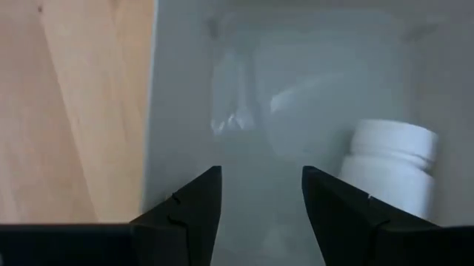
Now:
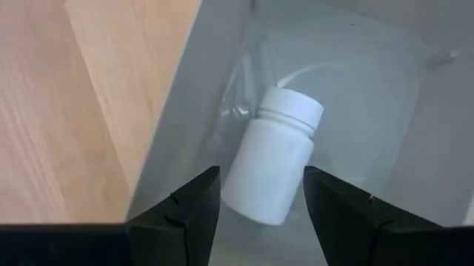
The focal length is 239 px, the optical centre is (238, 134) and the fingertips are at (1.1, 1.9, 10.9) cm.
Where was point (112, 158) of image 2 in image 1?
[80, 187]
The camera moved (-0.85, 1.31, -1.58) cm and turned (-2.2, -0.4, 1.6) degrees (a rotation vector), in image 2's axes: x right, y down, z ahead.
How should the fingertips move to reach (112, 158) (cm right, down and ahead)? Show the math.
Same point in image 1: (80, 187)
Lens distortion: small
With the camera's turn undone = (80, 187) rotated by (2.2, 0.4, -1.6) degrees = (85, 182)
Shift in x = 85 − 112 = -27 px
Pixels from centre = 85 − 238 = -153 px
Depth = (focal length × move right − pixels from centre × move ahead) / shift = (239 × (-0.85) − (-153) × (-1.58)) / (-27) = (-203.15 − 241.74) / (-27) = -444.89 / (-27) = 16.5 cm
Right of the camera = (x − centre x) × depth / focal length = (112 − 238) × 16.5 / 239 = -8.7 cm
Down from the camera = (y − centre y) × depth / focal length = (158 − 134) × 16.5 / 239 = 1.7 cm
From the fingertips = (right, down, depth) − fingertips = (-8.7, 1.7, 16.5) − (1.1, 1.9, 10.9) = (-9.8, -0.2, 5.6) cm
Between the fingers? no
